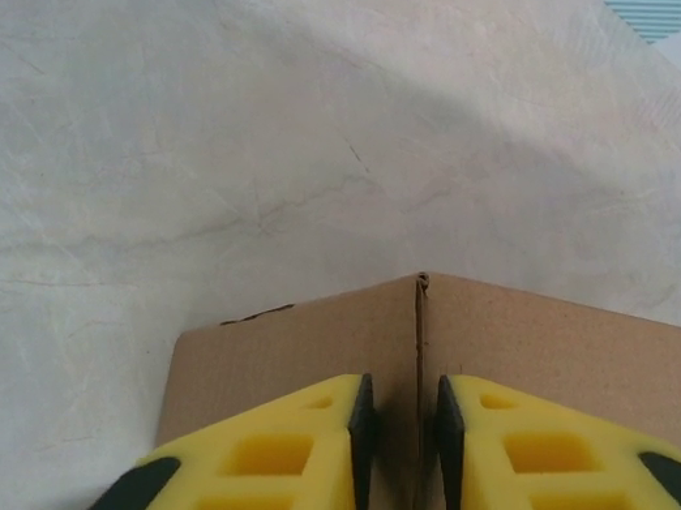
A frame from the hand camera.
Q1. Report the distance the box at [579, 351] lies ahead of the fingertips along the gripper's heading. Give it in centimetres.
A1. 3.1

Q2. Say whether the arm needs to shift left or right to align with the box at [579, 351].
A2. right

